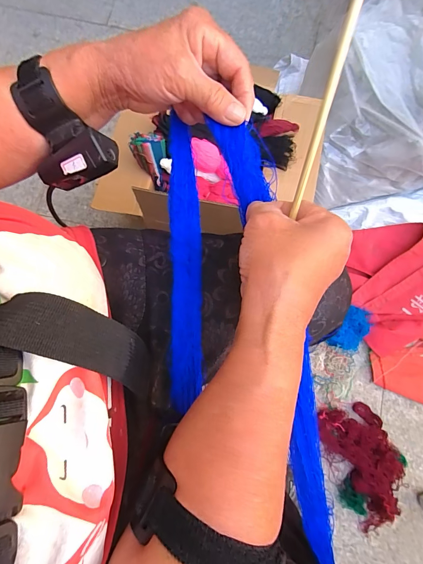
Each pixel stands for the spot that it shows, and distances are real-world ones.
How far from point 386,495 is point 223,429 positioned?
660 millimetres

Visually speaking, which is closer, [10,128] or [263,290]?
[263,290]

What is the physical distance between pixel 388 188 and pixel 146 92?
63.2cm

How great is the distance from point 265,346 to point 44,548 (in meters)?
0.142

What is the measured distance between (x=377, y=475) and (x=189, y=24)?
78.3 cm

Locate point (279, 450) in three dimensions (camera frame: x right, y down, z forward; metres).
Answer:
(0.035, 0.087, 0.163)

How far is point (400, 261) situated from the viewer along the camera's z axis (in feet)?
2.290

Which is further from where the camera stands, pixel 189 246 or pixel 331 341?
pixel 331 341

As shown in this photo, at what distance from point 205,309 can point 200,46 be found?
0.689ft

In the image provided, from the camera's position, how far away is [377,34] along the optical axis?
57.4 cm

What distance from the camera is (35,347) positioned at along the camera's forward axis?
15.3cm

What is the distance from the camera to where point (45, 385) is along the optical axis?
16.7cm

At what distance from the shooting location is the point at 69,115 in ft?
0.857

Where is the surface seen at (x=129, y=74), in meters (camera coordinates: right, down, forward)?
(-0.062, -0.157, 0.238)

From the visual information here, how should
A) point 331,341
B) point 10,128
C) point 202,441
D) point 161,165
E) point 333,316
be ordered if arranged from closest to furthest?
point 202,441, point 10,128, point 333,316, point 161,165, point 331,341

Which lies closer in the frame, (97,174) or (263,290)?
(263,290)

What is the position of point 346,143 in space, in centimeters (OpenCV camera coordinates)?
(27.7, -28.3, 64.6)

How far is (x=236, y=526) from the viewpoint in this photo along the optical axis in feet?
0.487

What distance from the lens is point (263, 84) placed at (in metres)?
0.621

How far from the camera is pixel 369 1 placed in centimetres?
57.4

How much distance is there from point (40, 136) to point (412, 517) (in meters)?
0.920

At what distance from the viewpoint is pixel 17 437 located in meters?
0.149

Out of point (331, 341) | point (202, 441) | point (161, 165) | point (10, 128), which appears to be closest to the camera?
point (202, 441)
